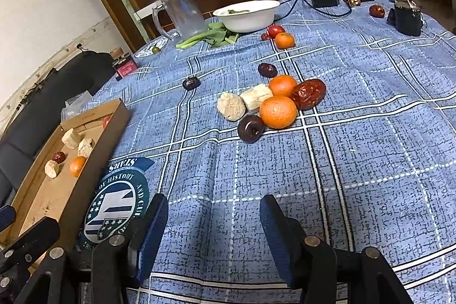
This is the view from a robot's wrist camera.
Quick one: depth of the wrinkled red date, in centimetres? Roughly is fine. 20
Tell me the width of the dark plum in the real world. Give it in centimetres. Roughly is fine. 3
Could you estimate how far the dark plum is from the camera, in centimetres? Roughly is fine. 20
